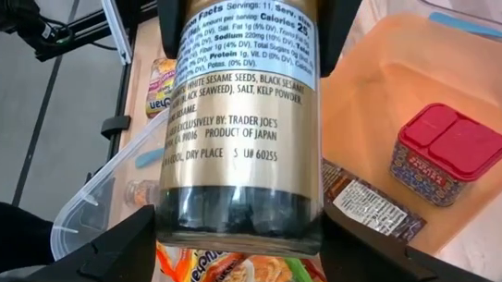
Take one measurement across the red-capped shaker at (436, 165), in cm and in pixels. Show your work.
Real size ≈ 8.4 cm
Edges: (418, 194), (468, 118)
Apparent size = sqrt((468 - 418)^2 + (194 - 118)^2) = 91 px
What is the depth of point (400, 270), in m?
0.064
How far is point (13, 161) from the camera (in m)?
2.099
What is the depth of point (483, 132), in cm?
23.4
